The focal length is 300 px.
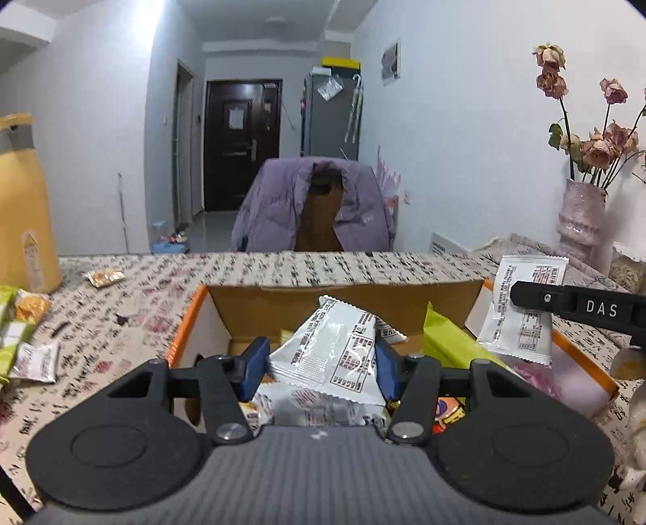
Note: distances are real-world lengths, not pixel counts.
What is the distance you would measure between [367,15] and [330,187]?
258.0 cm

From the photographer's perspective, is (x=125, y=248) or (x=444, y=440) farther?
(x=125, y=248)

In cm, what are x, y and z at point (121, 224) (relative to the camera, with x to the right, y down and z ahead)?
(-178.6, -40.3, 226.2)

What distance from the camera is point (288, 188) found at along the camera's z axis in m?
1.083

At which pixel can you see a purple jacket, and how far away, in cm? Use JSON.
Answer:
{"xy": [274, 209], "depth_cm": 108.0}

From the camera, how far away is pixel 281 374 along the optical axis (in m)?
0.134

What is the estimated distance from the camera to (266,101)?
402.2cm

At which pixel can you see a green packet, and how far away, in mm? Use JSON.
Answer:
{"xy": [447, 343], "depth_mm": 200}

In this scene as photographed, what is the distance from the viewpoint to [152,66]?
1890 mm

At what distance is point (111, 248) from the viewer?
2.306m

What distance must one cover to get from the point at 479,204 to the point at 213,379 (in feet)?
4.330

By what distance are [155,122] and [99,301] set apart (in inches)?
105.41

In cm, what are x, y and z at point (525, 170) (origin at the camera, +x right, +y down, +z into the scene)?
(72.6, -35.4, 85.4)

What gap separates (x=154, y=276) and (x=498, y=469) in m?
0.527

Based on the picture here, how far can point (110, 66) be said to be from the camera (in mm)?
1700

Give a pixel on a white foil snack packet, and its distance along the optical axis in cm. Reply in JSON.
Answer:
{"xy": [330, 347], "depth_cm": 14.4}

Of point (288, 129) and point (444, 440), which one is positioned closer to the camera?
point (444, 440)

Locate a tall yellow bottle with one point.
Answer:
(25, 202)

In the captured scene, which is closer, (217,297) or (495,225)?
(217,297)

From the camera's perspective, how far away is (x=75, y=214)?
209.8cm

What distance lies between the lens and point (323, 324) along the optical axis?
0.514 feet
